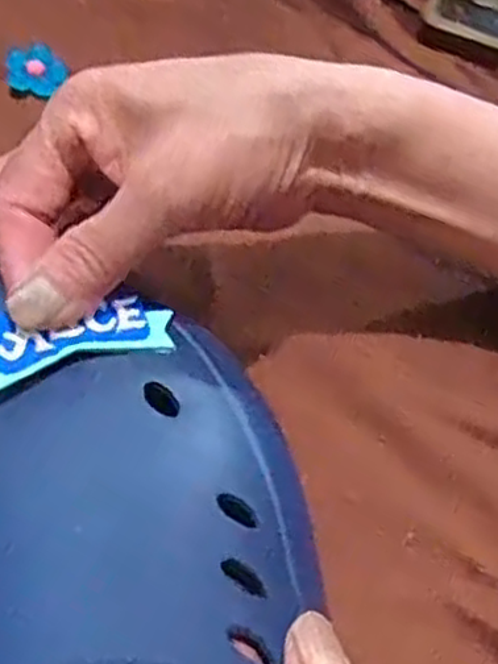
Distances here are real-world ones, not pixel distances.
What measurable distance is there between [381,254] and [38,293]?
0.160 metres

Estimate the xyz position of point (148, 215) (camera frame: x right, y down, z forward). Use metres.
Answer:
(-0.028, -0.033, 0.248)

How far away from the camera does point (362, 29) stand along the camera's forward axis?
1.325ft

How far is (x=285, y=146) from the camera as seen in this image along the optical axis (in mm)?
253

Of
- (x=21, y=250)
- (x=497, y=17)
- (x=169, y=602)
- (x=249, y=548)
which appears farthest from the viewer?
(x=497, y=17)

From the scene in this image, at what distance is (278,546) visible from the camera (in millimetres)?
243

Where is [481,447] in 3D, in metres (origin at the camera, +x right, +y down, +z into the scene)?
(0.082, 0.041, 0.302)

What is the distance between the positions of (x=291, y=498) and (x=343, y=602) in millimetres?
42

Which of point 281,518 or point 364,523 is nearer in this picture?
point 281,518

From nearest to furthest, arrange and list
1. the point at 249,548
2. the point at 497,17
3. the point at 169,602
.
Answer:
the point at 169,602 < the point at 249,548 < the point at 497,17

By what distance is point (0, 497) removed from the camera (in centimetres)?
23.2

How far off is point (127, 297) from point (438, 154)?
0.352ft

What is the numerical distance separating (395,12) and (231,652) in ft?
1.024

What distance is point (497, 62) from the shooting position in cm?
38.2

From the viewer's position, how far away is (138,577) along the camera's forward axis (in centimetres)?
21.6

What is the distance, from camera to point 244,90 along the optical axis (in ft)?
0.841

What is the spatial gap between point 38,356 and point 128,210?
4.9 centimetres

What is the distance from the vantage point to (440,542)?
28.7 centimetres

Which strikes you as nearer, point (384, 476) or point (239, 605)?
point (239, 605)

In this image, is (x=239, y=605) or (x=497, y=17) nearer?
(x=239, y=605)

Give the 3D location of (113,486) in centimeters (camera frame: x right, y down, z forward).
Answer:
(-3.5, 4.1, 23.7)

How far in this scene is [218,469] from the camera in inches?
9.88

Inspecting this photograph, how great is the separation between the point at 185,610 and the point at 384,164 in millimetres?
145
